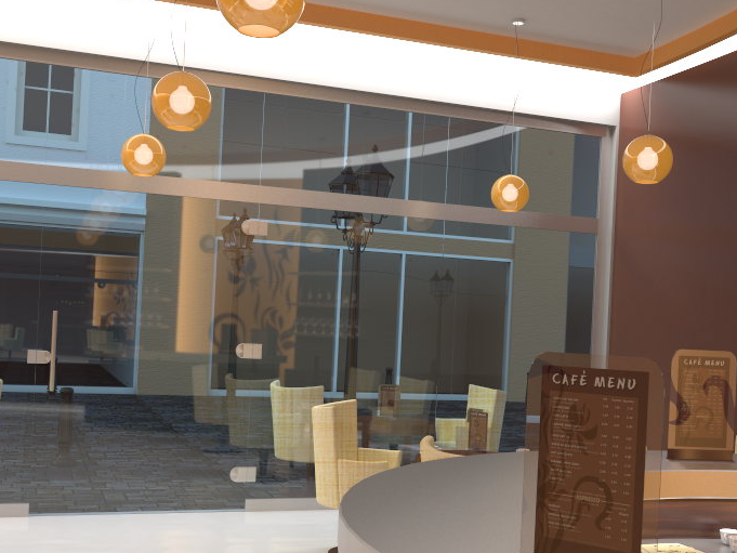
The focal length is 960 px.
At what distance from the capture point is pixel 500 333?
852 centimetres

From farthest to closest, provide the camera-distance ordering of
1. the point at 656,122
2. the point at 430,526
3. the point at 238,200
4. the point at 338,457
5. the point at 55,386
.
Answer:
the point at 656,122, the point at 238,200, the point at 55,386, the point at 338,457, the point at 430,526

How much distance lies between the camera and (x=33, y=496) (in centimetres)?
720

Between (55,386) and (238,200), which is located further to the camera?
(238,200)

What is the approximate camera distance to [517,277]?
859 centimetres

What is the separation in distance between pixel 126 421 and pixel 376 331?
7.10 feet

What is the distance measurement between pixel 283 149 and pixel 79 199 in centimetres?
165

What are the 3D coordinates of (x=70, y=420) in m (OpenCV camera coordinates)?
(-2.26, 1.10, 7.31)

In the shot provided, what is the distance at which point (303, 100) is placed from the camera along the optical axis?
799 centimetres

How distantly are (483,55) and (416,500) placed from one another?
20.7ft

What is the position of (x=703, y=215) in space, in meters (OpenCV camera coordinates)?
(2.68, -0.48, 7.63)

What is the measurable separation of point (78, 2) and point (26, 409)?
3.07 meters

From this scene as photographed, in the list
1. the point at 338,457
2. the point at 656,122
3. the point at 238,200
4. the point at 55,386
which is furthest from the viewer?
the point at 656,122

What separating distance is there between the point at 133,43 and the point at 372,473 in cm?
380

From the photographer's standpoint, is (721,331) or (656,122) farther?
(656,122)

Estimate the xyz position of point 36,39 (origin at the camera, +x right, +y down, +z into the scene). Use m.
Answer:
(-2.45, -1.75, 7.25)

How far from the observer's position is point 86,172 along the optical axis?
24.3 feet

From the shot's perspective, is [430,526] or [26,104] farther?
[26,104]

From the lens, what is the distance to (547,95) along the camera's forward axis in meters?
8.64

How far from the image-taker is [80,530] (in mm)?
6782

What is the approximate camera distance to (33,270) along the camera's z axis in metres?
7.26

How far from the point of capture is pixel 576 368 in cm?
167

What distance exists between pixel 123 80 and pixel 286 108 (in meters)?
1.29
